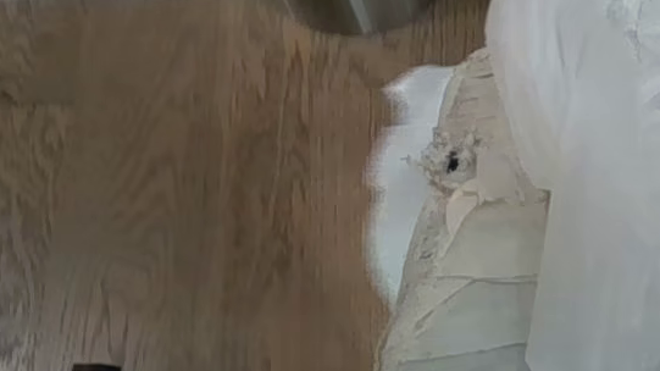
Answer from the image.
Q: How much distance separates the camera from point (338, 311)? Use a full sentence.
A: Measured from the camera, point (338, 311) is 77.9 cm away.
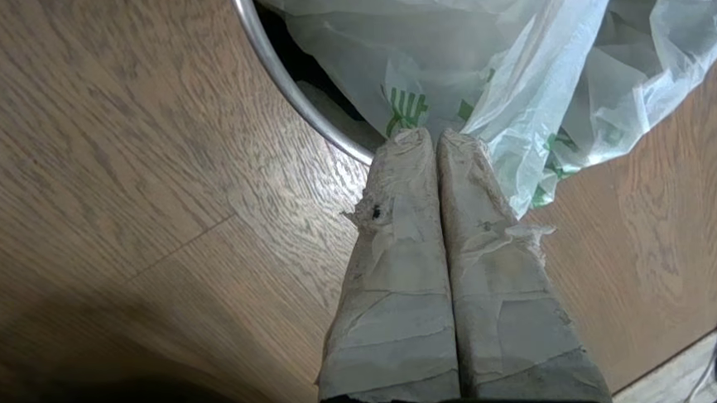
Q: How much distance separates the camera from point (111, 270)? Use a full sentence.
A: Measured from the camera, point (111, 270) is 52.9 cm away.
